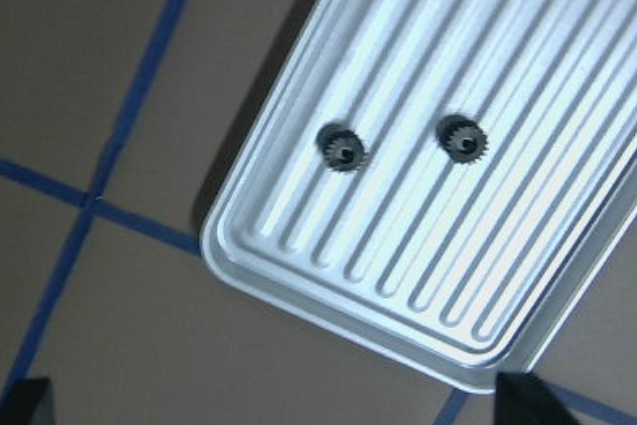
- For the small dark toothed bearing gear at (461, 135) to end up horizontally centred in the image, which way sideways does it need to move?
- Left.
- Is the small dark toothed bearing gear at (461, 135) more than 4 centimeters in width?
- No.
